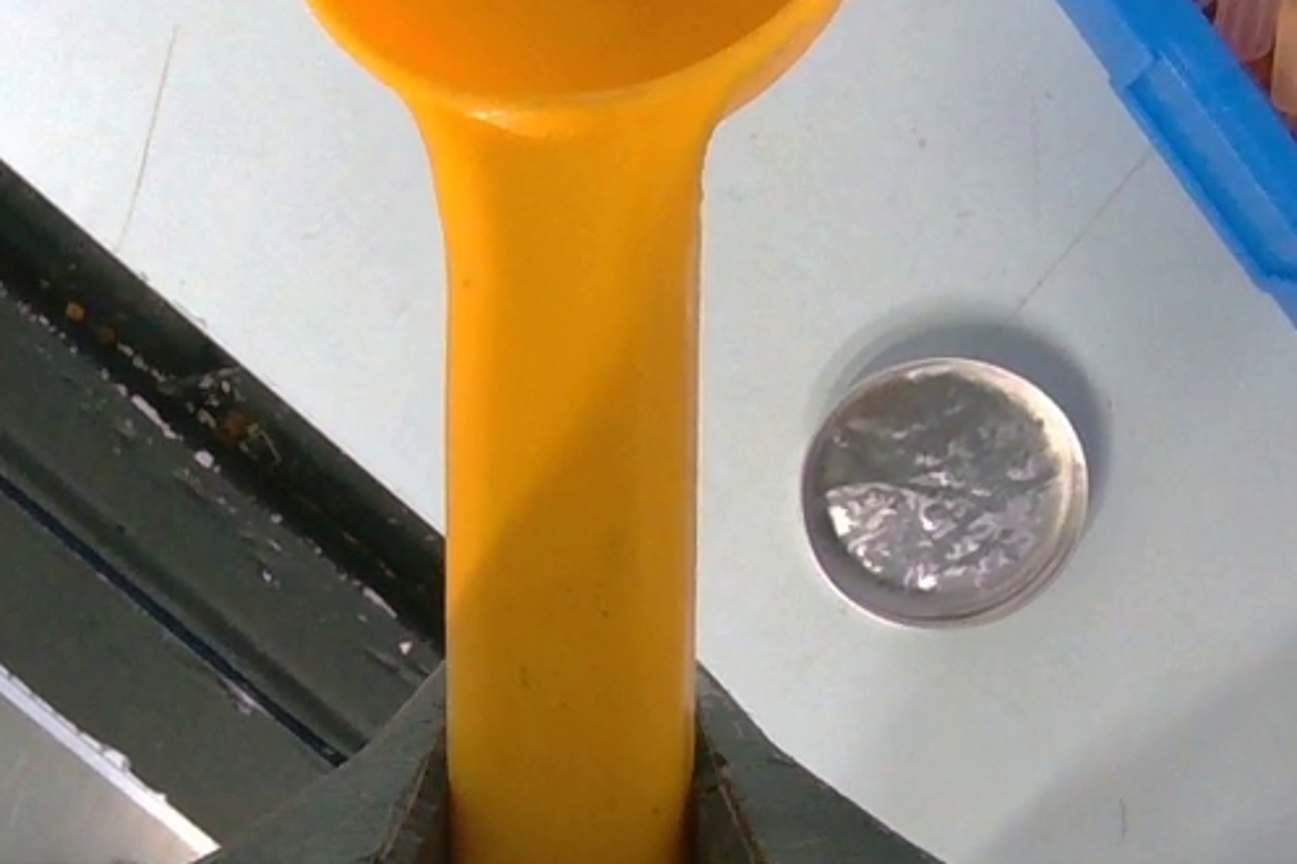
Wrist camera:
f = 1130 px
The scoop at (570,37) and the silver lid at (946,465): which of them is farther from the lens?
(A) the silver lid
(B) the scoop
A
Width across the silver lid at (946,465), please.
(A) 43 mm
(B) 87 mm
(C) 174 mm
B
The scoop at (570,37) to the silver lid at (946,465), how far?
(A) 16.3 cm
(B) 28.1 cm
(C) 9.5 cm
B
